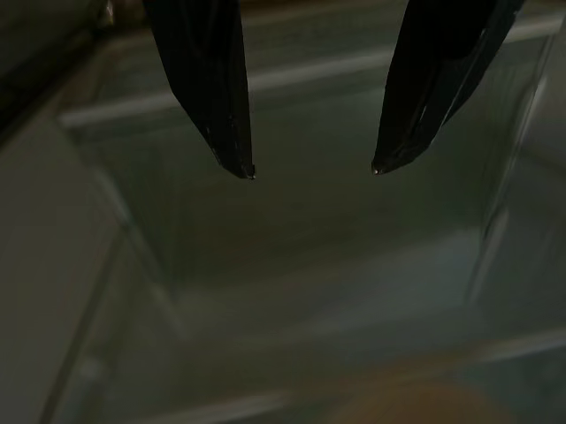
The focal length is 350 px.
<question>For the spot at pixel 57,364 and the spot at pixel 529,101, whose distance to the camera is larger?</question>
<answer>The spot at pixel 529,101.</answer>
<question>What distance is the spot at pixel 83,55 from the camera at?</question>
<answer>16.0 inches.</answer>
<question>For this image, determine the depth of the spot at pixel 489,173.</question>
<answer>16.4 inches.</answer>
